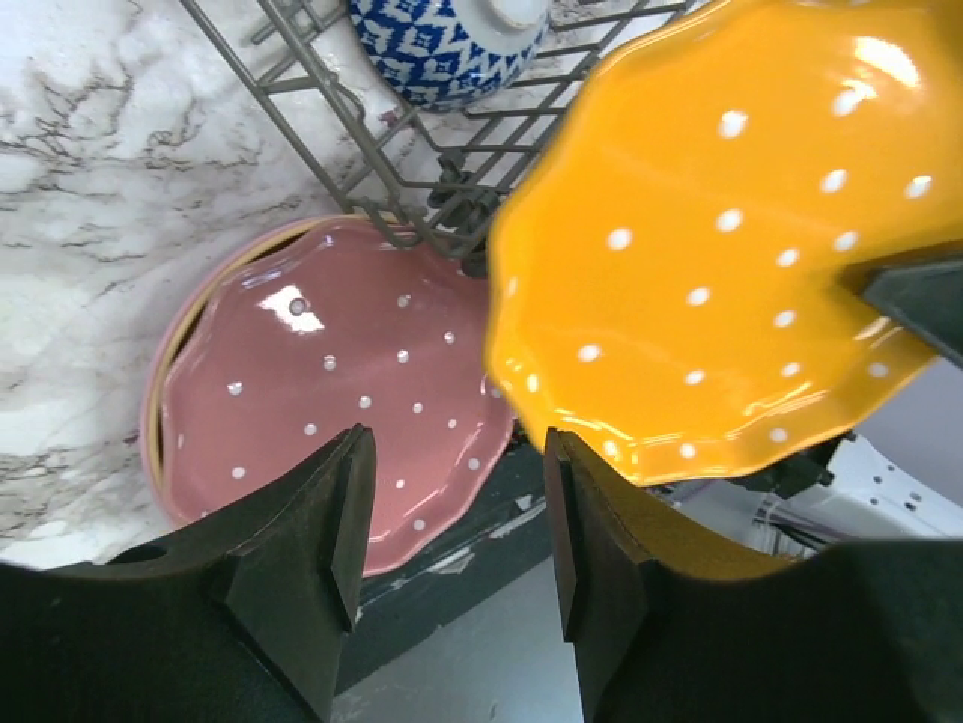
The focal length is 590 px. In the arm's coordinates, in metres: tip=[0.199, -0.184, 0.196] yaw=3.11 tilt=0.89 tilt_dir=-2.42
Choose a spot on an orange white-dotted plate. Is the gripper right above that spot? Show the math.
Orange white-dotted plate: at (768, 146)
Spot straight below the gripper: (237, 331)
Error right in the picture ≈ 0.108 m
Error up in the picture ≈ 0.072 m
Picture right, in the arm's axes = (cos(yaw), sin(yaw)) = (cos(3.11), sin(3.11)) = (-1.000, 0.032)
Picture up, in the arm's axes = (-sin(yaw), cos(yaw)) = (-0.032, -1.000)
Move = error right × picture right + error up × picture up = 0.108 × (-1.000, 0.032) + 0.072 × (-0.032, -1.000) = (-0.110, -0.069) m
Goal = tip + move = (0.199, -0.184) + (-0.110, -0.069) = (0.089, -0.253) m
Length of the move = √((-0.110)² + (-0.069)²) = 0.130 m
Lined up (within 0.02 m)? 0.130 ≥ 0.02, so no
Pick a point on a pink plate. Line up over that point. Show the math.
Pink plate: at (342, 330)
Spot straight below the gripper: (237, 331)
Error right in the picture ≈ 0.049 m
Error up in the picture ≈ -0.008 m
Picture right, in the arm's axes = (cos(yaw), sin(yaw)) = (cos(3.11), sin(3.11)) = (-1.000, 0.032)
Picture up, in the arm's axes = (-sin(yaw), cos(yaw)) = (-0.032, -1.000)
Move = error right × picture right + error up × picture up = 0.049 × (-1.000, 0.032) + (-0.008) × (-0.032, -1.000) = (-0.049, 0.010) m
Goal = tip + move = (0.199, -0.184) + (-0.049, 0.010) = (0.150, -0.174) m
Length of the move = √((-0.049)² + 0.010²) = 0.050 m
Lined up already (within 0.02 m)? 0.050 ≥ 0.02, so no
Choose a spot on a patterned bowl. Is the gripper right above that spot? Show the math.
Patterned bowl: at (446, 53)
Spot straight below the gripper: (237, 331)
Error right in the picture ≈ 0.104 m
Error up in the picture ≈ 0.118 m
Picture right, in the arm's axes = (cos(yaw), sin(yaw)) = (cos(3.11), sin(3.11)) = (-1.000, 0.032)
Picture up, in the arm's axes = (-sin(yaw), cos(yaw)) = (-0.032, -1.000)
Move = error right × picture right + error up × picture up = 0.104 × (-1.000, 0.032) + 0.118 × (-0.032, -1.000) = (-0.108, -0.115) m
Goal = tip + move = (0.199, -0.184) + (-0.108, -0.115) = (0.091, -0.299) m
Length of the move = √((-0.108)² + (-0.115)²) = 0.158 m
Lined up (within 0.02 m)? 0.158 ≥ 0.02, so no
